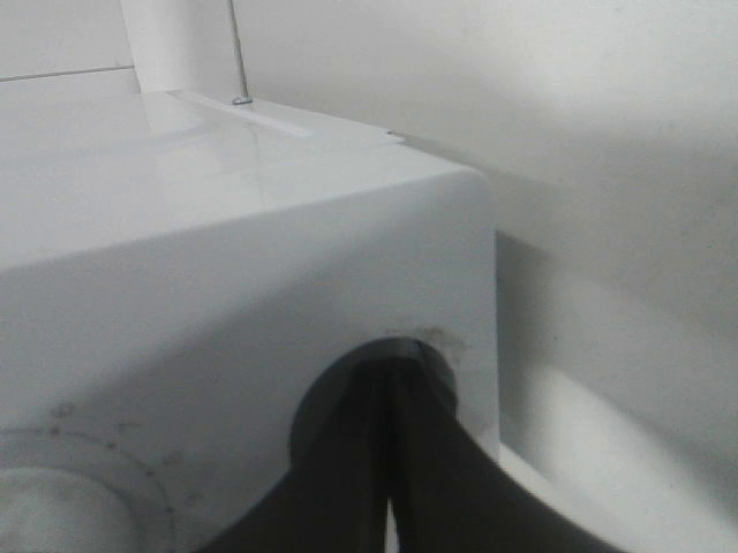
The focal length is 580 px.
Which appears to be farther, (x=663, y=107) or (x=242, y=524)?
(x=663, y=107)

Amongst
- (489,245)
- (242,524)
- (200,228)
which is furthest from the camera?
(489,245)

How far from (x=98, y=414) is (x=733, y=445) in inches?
3.90

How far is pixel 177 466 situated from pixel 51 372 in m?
0.025

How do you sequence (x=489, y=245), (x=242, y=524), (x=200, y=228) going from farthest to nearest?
1. (x=489, y=245)
2. (x=200, y=228)
3. (x=242, y=524)

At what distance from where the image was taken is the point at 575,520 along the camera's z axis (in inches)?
5.38

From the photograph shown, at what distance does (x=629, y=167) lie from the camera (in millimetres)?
100

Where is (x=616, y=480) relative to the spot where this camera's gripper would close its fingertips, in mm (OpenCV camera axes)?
(51, 16, 1)

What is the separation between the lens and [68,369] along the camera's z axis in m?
0.082

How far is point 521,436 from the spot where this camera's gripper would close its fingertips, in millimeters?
50

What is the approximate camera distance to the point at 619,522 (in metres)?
0.123

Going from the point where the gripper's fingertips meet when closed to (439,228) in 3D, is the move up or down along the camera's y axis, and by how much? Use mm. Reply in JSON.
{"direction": "up", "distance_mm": 36}

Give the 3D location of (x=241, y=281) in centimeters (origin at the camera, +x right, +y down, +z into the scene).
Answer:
(-2.0, 0.4, 9.0)

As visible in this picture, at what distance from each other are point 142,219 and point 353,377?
0.148 feet

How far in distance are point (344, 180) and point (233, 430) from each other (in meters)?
0.047

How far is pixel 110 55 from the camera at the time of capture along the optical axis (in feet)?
2.332

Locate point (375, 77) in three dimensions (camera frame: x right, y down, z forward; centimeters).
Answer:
(0.2, -5.4, 17.7)

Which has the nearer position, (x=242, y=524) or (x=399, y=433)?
(x=242, y=524)

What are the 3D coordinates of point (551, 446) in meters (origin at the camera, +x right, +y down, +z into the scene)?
(0.043, 0.046, 0.139)

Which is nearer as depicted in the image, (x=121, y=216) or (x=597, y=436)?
(x=121, y=216)

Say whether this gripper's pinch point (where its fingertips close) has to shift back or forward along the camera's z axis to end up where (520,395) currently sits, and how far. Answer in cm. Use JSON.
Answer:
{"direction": "forward", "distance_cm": 2.5}

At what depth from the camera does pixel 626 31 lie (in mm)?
95

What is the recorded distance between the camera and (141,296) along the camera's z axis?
0.084 m

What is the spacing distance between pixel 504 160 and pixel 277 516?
0.091m

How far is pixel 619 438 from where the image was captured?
118 millimetres

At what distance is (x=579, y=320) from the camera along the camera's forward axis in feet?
0.394
